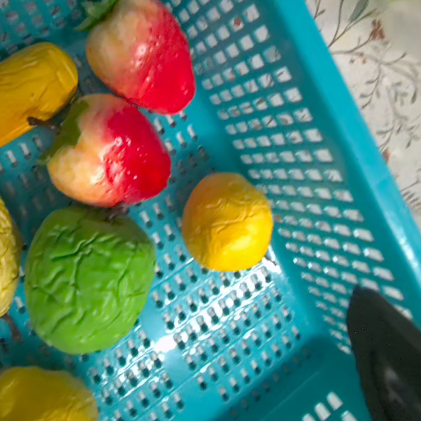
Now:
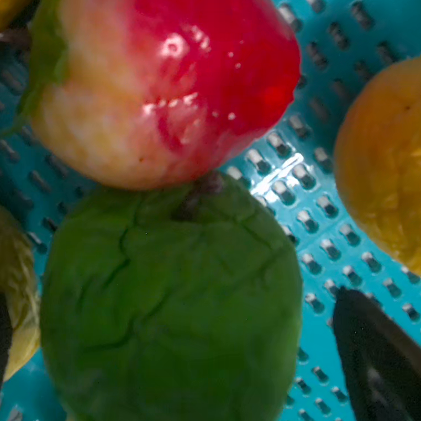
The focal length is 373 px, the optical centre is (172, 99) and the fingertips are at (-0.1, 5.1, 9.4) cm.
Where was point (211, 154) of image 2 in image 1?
[123, 192]
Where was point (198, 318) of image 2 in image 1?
[106, 249]
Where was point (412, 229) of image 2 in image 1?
[203, 240]
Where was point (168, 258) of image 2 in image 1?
[98, 228]
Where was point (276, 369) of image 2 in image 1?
[135, 282]
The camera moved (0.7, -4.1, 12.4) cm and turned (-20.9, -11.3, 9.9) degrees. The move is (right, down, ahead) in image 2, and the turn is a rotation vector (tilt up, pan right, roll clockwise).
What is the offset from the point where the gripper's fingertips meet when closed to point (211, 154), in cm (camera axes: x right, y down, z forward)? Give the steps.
Match in image 1: (123, 192)
Lens distortion: small, but non-square pixels can throw off triangulation
Estimated depth ≈ 8.9 cm
Right of the camera = (x - centre x) * depth / focal length = (211 - 172) * 8.9 / 373 = 0.9 cm
Down from the camera = (y - centre y) * depth / focal length = (154 - 99) * 8.9 / 373 = 1.3 cm
From the fingertips = (right, down, depth) - fingertips = (0.9, 1.3, 8.9) - (-0.1, 5.1, 9.4) = (1.0, -3.8, -0.5) cm
Between the fingers? no
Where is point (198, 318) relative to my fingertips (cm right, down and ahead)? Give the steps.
Match in image 1: (106, 249)
Lens distortion: small
With the camera's turn undone = (106, 249) rotated by (20.9, 11.3, -9.9) degrees = (196, 107)
Disparity in y = 107 - 318 = -211 px
Pixels from centre = 107 - 99 = 8 px
Depth = (focal length * move down - pixels from centre * move ahead) / disparity = (373 * (-4.1) - 8 * 12.4) / (-211) = (-1529.3 - 99.2) / (-211) = -1628.5 / (-211) = 7.7 cm
Right of the camera ≈ 0.5 cm
Down from the camera ≈ 4.2 cm
From the fingertips = (right, down, depth) - fingertips = (0.5, 4.2, 7.7) - (-0.1, 5.1, 9.4) = (0.6, -0.9, -1.7) cm
Between the fingers? maybe
